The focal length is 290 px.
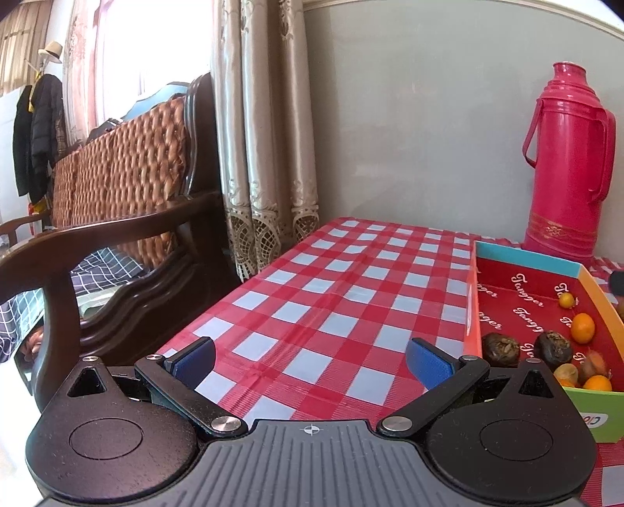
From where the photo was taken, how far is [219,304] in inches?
12.94

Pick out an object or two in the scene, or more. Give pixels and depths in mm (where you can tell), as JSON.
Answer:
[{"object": "lace-hemmed curtain", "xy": [265, 137]}, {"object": "red cardboard box", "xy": [519, 289], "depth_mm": 308}, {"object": "checked tablecloth", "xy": [332, 296], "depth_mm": 332}]

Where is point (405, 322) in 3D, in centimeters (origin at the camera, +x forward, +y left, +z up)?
(28.0, -9.5, -5.4)

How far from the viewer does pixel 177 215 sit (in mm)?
566

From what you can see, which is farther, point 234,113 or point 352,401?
point 234,113

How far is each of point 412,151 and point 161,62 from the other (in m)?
1.052

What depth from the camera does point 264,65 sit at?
476 millimetres

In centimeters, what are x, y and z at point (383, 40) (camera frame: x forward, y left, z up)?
(46.3, -15.5, 48.7)

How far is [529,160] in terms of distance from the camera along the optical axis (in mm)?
398

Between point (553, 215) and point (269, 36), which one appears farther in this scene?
point (269, 36)

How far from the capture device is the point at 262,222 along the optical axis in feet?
1.940

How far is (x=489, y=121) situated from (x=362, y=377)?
0.537m

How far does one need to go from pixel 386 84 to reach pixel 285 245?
0.418 m

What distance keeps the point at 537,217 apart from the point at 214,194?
0.676m

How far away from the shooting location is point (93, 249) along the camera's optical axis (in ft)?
1.305

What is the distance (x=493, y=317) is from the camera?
0.271m

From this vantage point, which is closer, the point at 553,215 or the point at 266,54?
the point at 553,215

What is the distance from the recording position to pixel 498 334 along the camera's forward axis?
209 mm
